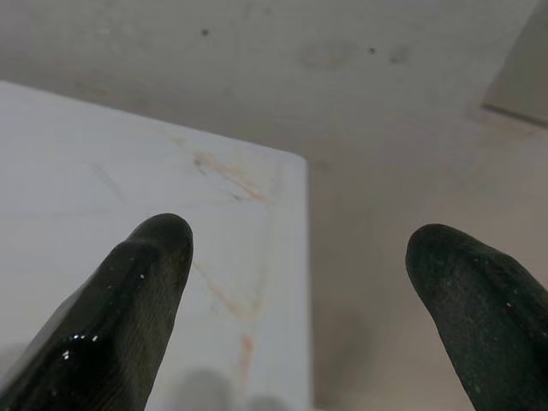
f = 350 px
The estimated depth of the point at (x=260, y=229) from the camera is 12.4 inches.
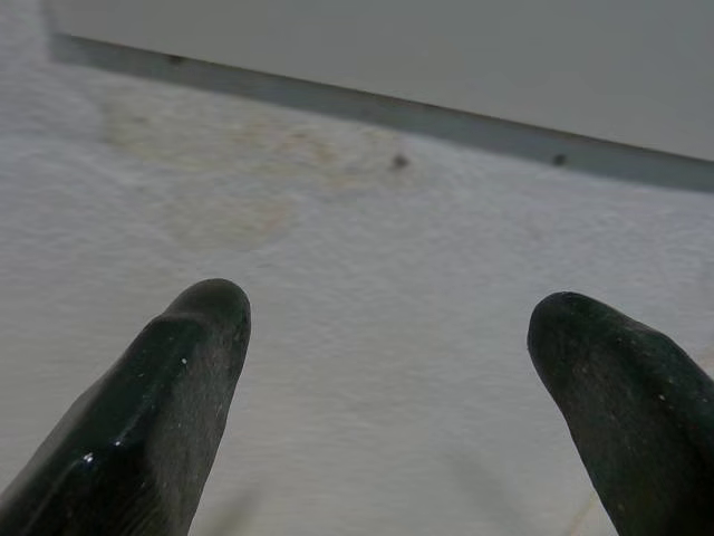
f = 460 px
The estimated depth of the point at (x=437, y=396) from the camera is 8.6 inches.
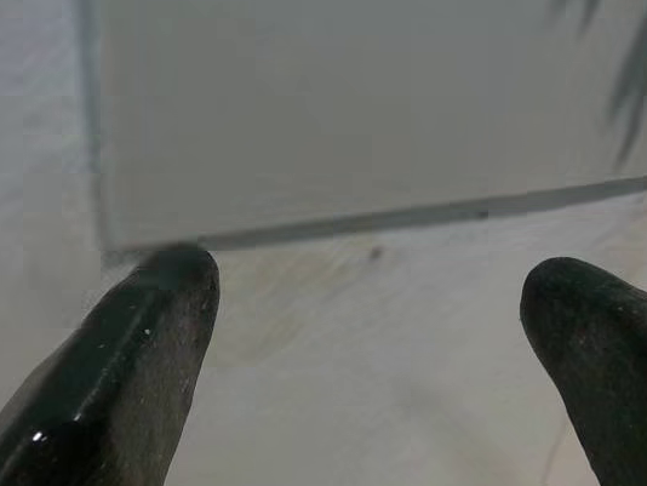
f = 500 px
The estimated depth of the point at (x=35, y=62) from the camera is 4.6 inches.
